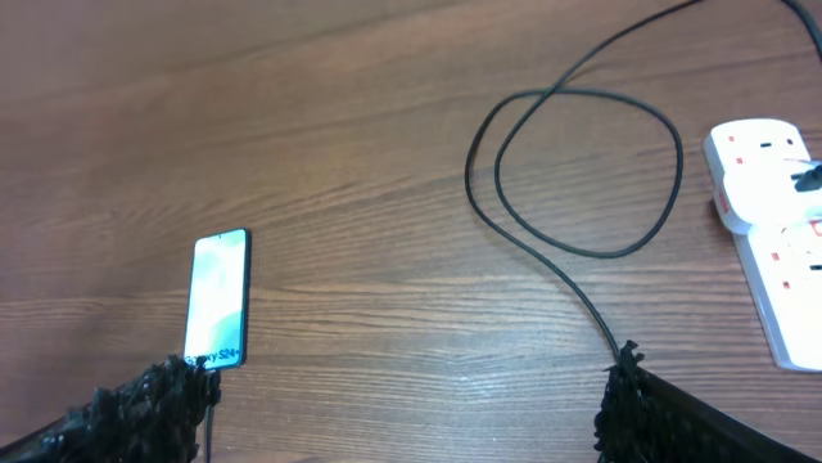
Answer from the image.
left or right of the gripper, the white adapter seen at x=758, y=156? Right
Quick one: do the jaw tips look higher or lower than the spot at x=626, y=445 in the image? Higher
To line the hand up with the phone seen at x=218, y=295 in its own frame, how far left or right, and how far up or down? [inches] Left: 8 inches and down: 7 inches
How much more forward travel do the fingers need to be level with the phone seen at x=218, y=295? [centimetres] 32 centimetres
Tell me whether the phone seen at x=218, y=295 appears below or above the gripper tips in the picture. Above
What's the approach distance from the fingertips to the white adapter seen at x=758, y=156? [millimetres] 271 millimetres
